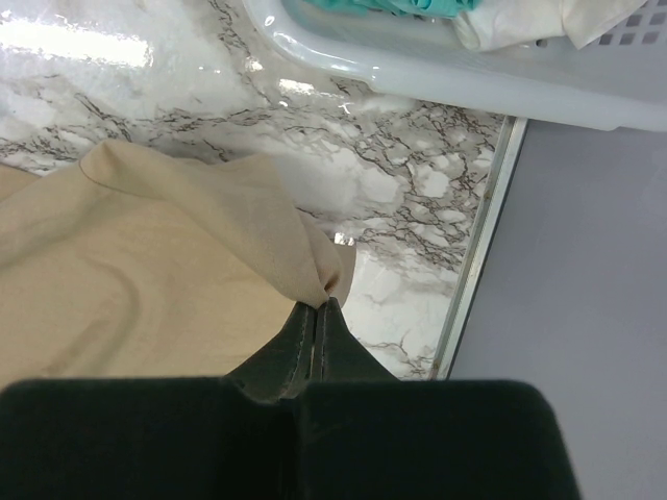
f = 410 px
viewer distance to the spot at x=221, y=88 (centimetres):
27.0
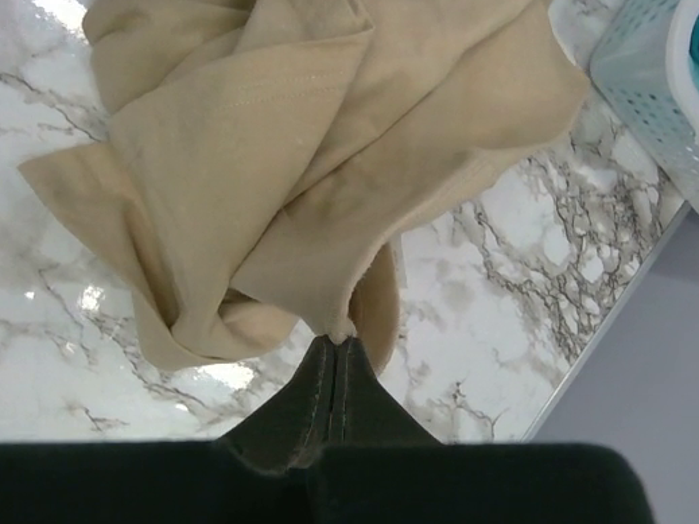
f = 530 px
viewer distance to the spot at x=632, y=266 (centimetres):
43.7
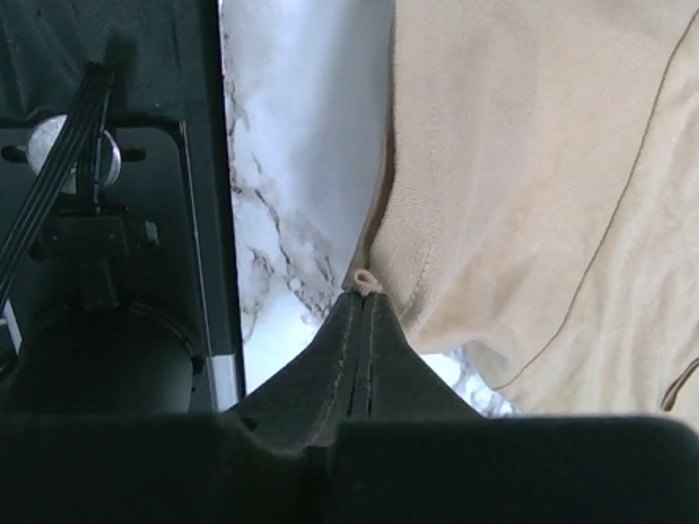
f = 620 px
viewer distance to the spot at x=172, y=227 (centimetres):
23.8
